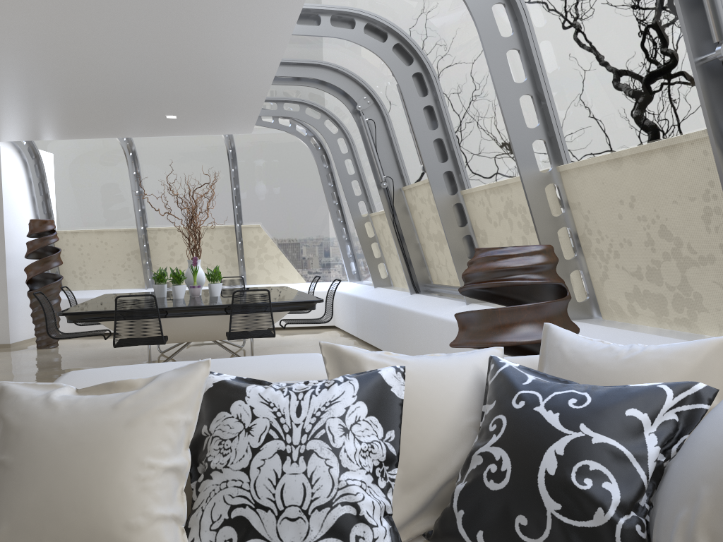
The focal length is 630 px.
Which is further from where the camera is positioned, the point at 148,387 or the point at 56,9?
the point at 56,9

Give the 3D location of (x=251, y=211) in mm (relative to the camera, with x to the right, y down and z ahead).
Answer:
(-1799, -971, 10195)

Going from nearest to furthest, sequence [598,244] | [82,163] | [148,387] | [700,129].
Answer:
[148,387] → [700,129] → [598,244] → [82,163]

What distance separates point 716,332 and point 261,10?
3.44 meters

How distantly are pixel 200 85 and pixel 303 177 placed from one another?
3.97m

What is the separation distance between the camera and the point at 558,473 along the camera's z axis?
1389 millimetres

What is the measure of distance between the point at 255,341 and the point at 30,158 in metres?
4.59

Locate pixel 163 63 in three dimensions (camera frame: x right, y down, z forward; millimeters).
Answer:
(-1703, -1788, 5383)

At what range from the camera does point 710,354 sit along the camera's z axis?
164 centimetres

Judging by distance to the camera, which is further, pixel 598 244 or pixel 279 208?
pixel 279 208

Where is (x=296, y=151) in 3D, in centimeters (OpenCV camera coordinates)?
(-102, -189, 987)

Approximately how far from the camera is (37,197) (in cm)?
980

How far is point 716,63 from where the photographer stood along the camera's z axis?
2.51 m

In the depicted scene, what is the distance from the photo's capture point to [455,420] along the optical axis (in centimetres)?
170

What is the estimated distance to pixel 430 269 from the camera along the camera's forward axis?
22.8ft

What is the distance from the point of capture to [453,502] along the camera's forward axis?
154 centimetres

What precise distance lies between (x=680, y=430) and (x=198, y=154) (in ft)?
30.6

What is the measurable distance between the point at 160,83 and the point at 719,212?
4.99 metres

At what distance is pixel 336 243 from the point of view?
1039 centimetres

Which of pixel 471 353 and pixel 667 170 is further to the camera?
pixel 667 170

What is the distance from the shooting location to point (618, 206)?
141 inches

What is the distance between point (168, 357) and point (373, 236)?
309 cm

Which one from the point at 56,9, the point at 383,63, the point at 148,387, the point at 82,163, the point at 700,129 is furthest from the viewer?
the point at 82,163
